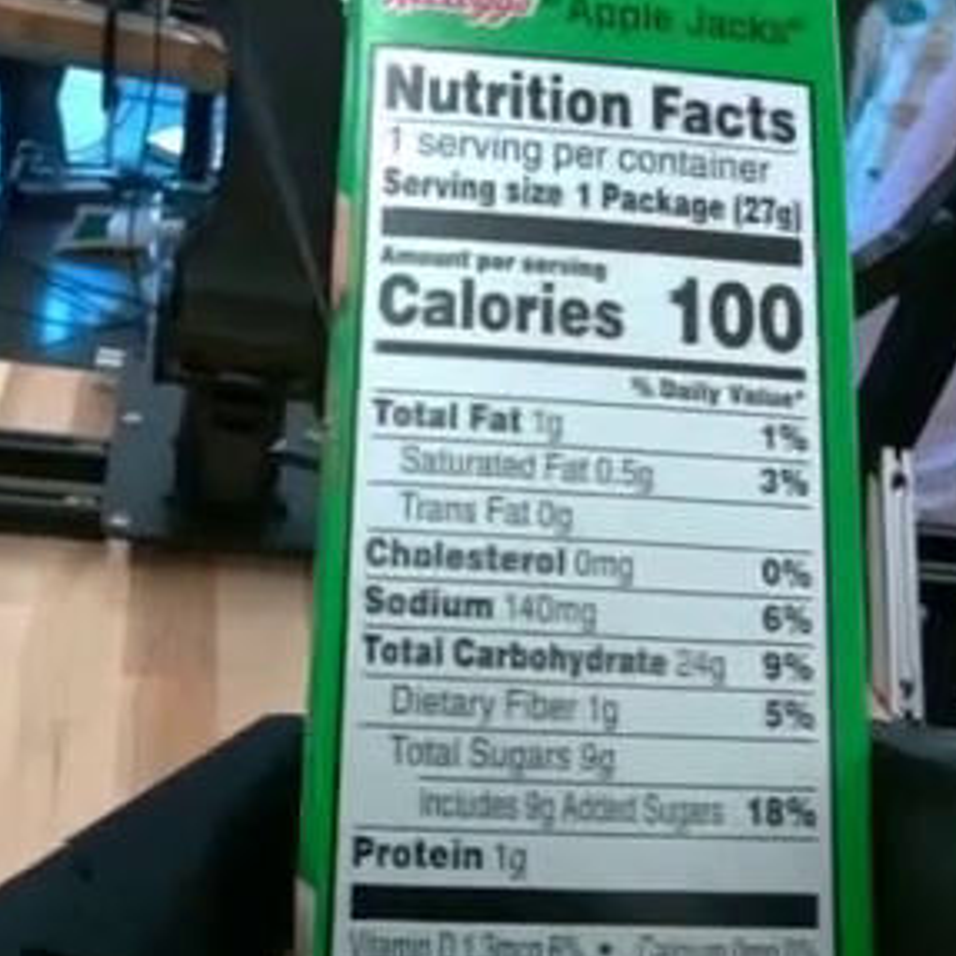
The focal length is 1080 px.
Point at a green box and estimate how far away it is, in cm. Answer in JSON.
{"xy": [587, 917], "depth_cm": 7.7}
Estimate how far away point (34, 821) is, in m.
0.42
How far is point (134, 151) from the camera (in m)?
3.19
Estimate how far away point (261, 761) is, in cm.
9.2
